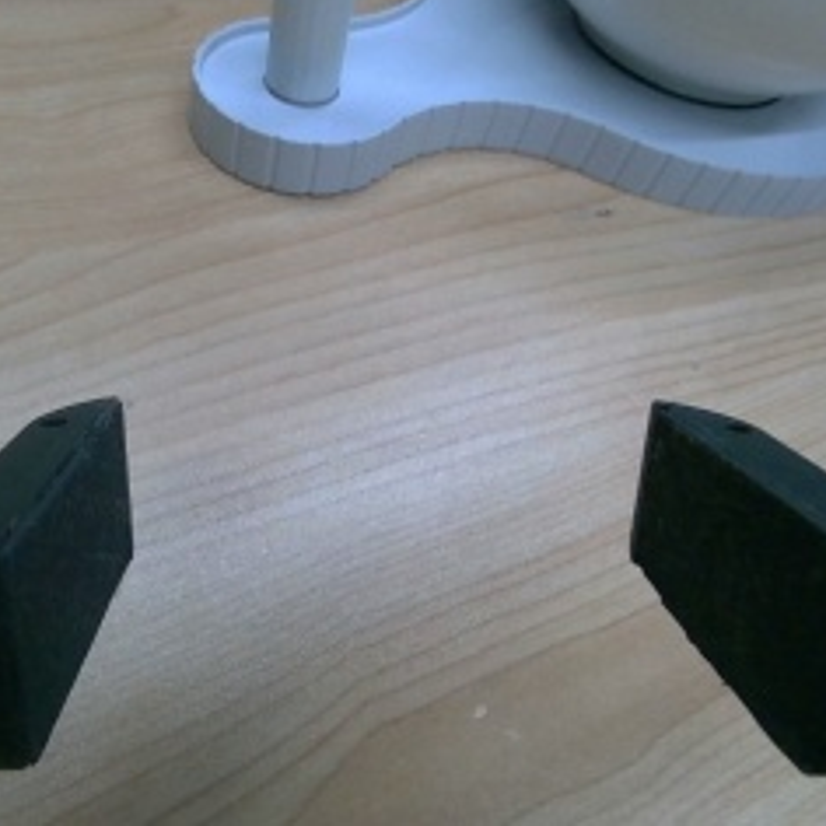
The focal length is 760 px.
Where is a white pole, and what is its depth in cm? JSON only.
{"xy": [302, 82], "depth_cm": 19.3}
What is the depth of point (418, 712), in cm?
13.0
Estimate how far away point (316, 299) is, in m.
0.18
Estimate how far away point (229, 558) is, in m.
0.14
